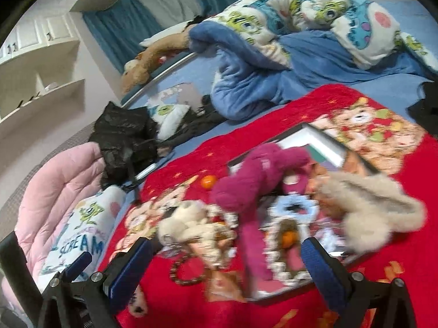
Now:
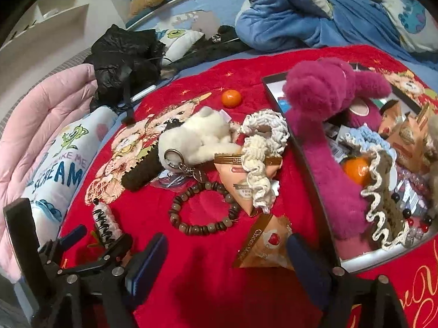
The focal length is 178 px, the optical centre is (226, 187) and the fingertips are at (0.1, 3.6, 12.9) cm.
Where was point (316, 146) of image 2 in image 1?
[248, 223]
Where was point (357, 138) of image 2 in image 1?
[278, 209]
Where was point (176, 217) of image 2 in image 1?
[174, 276]
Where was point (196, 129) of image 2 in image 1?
[181, 218]
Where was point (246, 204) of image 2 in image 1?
[211, 265]
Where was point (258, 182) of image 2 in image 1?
[211, 252]
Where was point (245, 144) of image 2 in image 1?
[203, 231]
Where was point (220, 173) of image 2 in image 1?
[194, 248]
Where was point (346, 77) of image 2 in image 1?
[266, 165]
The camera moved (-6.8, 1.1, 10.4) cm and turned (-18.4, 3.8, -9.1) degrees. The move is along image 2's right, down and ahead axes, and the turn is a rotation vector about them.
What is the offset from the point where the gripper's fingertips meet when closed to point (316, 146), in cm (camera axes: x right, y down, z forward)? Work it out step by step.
Match in image 1: (248, 223)
Lens distortion: too large to triangulate
Depth by eye ≈ 13.7 cm
Right of the camera ≈ 7.8 cm
Down from the camera ≈ -3.5 cm
Offset = (right, down, depth) - fingertips = (7.8, -3.5, 13.7) - (0.1, 3.6, 12.9) = (7.7, -7.1, 0.8) cm
If I closed now, would that point be between the fingertips? no
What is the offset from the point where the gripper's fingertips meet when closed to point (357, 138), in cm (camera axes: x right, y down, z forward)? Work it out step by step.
Match in image 1: (278, 209)
Lens distortion: too large to triangulate
Depth by eye ≈ 12.6 cm
Right of the camera ≈ 12.1 cm
Down from the camera ≈ -4.5 cm
Offset = (right, down, depth) - fingertips = (12.1, -4.5, 12.6) - (0.1, 3.6, 12.9) = (12.0, -8.1, -0.3) cm
If I closed now, would that point be between the fingertips? no
